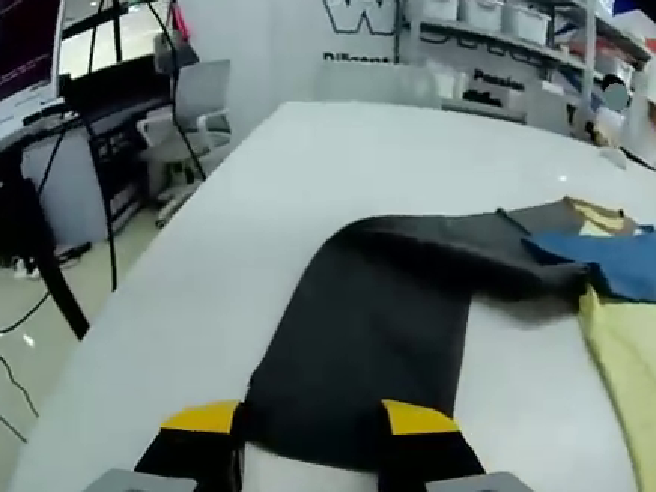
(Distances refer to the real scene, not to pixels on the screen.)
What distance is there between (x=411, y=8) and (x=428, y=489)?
2.233 metres

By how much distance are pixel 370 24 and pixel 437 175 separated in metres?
2.435

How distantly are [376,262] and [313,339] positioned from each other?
69 millimetres

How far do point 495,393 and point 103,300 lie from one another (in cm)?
164.6

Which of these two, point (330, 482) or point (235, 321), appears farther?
point (235, 321)

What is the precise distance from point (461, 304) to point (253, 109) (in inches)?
95.54

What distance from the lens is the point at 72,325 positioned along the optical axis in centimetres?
38.4

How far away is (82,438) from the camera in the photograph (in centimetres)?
9.2

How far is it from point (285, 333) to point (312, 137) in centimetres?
42.1

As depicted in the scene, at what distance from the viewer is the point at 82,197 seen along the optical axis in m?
1.434

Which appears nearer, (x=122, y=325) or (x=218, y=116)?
(x=122, y=325)

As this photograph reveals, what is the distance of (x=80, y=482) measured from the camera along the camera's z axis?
7.4cm

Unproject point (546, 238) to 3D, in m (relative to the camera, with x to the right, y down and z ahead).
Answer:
(0.195, -0.010, 0.236)

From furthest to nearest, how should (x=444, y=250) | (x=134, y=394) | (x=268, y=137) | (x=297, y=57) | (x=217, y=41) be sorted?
(x=297, y=57), (x=217, y=41), (x=268, y=137), (x=444, y=250), (x=134, y=394)

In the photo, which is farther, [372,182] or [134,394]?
[372,182]

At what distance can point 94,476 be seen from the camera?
7.9 cm

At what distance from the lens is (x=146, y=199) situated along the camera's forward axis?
2.042m

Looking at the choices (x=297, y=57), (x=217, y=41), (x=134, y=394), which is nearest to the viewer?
(x=134, y=394)

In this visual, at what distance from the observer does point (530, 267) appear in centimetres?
16.9

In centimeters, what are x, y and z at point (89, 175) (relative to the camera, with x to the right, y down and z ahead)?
(-130.9, -41.9, 137.9)

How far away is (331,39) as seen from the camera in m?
2.171

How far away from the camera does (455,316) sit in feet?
0.547

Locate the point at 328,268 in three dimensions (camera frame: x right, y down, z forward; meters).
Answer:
(0.000, 0.014, 0.194)
